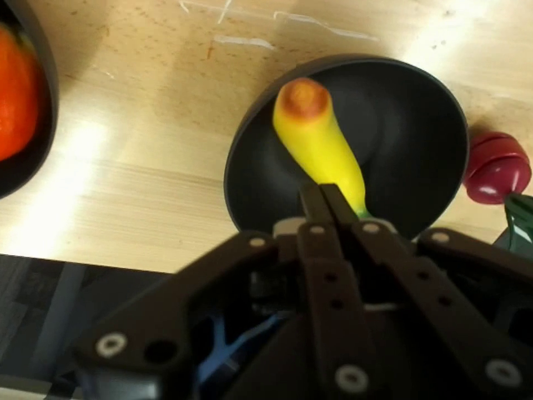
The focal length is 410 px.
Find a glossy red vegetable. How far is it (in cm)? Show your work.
Pixel: (498, 173)
Edges: (497, 132), (497, 203)
Span in pixels = 203 - 132 = 71 px
True span ~ 5.7 cm
Depth = focal length * true span / span in pixels = 410 * 5.7 / 71 = 32.9 cm
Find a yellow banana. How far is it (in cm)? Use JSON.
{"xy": [306, 124], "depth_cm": 23.5}
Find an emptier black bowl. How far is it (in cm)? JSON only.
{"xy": [397, 109], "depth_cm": 30.4}
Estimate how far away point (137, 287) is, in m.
1.405
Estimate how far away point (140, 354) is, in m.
0.078
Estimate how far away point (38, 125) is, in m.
0.247
